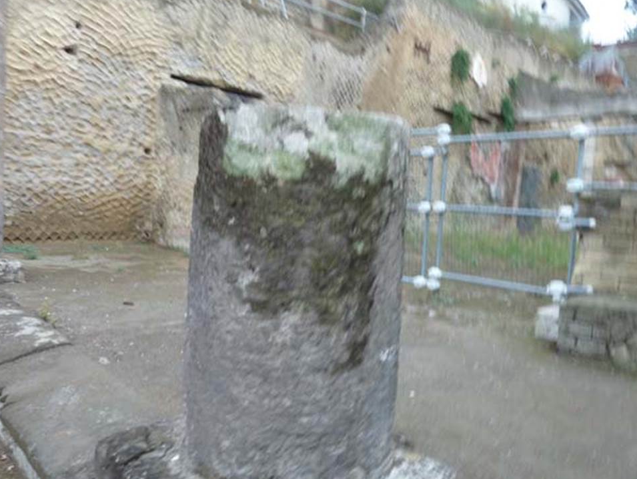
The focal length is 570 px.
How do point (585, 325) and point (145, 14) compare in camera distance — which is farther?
point (145, 14)

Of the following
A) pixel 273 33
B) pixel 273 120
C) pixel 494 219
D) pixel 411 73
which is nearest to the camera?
pixel 273 120

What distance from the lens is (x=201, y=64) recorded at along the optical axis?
7.09m

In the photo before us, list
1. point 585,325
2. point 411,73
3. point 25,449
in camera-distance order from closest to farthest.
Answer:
point 25,449
point 585,325
point 411,73

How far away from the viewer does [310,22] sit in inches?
367

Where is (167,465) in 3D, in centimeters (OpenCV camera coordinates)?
(-34, 51, 126)

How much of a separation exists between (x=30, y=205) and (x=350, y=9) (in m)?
6.98

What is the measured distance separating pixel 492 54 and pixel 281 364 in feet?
40.5

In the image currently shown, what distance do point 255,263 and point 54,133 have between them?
552 centimetres

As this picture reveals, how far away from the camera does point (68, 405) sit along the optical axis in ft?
6.31

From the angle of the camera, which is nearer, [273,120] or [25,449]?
[273,120]

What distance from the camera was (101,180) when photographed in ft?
20.5

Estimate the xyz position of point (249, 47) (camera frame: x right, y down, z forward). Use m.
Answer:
(-0.93, -2.59, 7.62)

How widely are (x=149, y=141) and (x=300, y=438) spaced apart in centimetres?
601

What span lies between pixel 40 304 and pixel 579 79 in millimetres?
14203

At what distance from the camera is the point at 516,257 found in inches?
189

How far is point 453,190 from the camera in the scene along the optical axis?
1094cm

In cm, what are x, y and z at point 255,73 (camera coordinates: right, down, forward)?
(-86, -228, 774)

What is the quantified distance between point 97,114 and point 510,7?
11.8 metres

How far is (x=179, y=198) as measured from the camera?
6.86 meters

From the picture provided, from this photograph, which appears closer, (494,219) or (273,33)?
(494,219)

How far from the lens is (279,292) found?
1.12 metres

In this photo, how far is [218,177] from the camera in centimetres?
115
